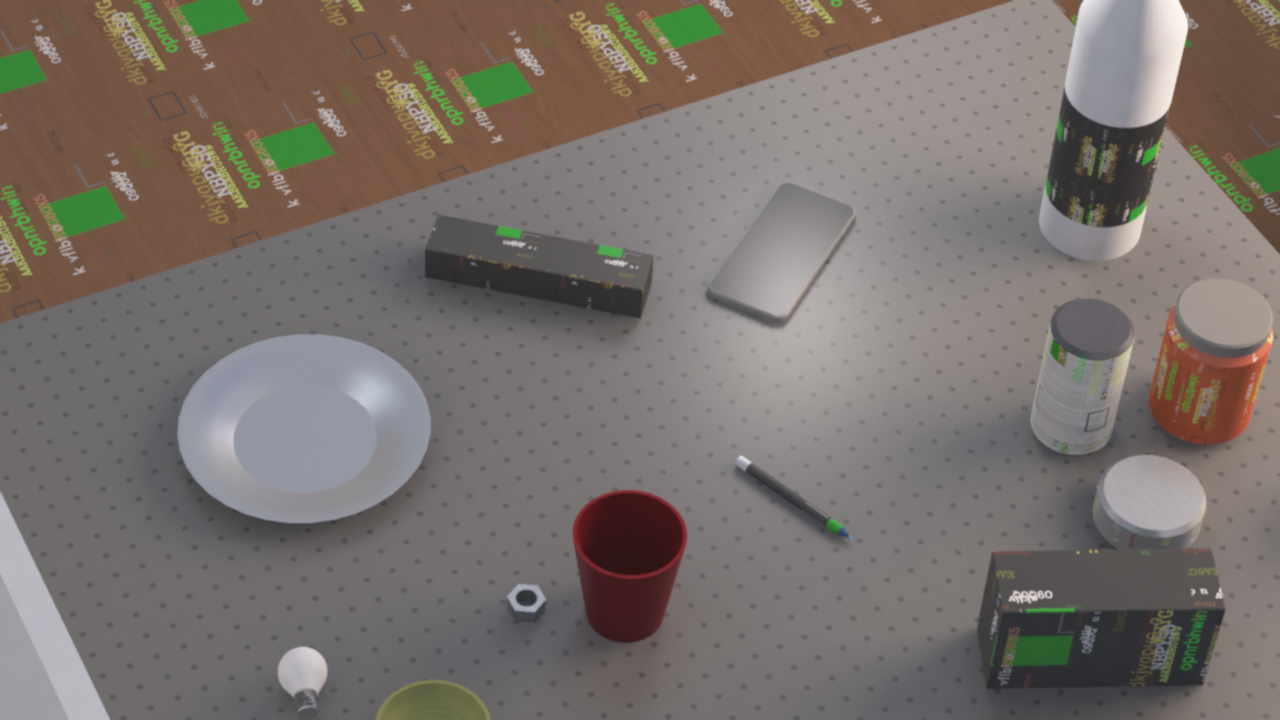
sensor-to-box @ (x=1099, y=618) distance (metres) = 2.2
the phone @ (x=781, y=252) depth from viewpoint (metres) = 2.6
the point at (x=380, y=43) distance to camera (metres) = 4.0
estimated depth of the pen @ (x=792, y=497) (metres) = 2.4
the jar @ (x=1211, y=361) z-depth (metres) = 2.4
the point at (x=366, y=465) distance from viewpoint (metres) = 2.4
